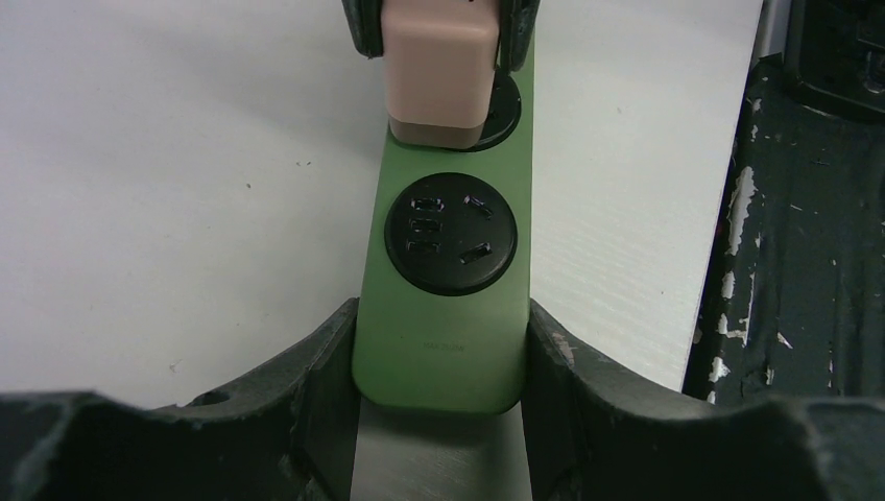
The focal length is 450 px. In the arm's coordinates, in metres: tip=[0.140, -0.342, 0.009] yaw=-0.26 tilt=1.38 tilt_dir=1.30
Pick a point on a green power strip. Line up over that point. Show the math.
Green power strip: pixel (440, 343)
Where the gripper would land: (443, 308)
Error right in the picture ≈ -0.002 m
Error up in the picture ≈ -0.020 m
Picture right, in the arm's axes = (cos(yaw), sin(yaw)) = (cos(-0.26), sin(-0.26)) = (0.966, -0.257)
Picture up, in the arm's axes = (-sin(yaw), cos(yaw)) = (0.257, 0.966)
Move = error right · picture right + error up · picture up = -0.002 · (0.966, -0.257) + (-0.020) · (0.257, 0.966) = (-0.007, -0.019) m
Target = tip + move = (0.140, -0.342) + (-0.007, -0.019) = (0.133, -0.361) m
Length of the move = √((-0.007)² + (-0.019)²) = 0.02025 m
Lined up already (within 0.02 m)? 0.02025 ≥ 0.02, so no
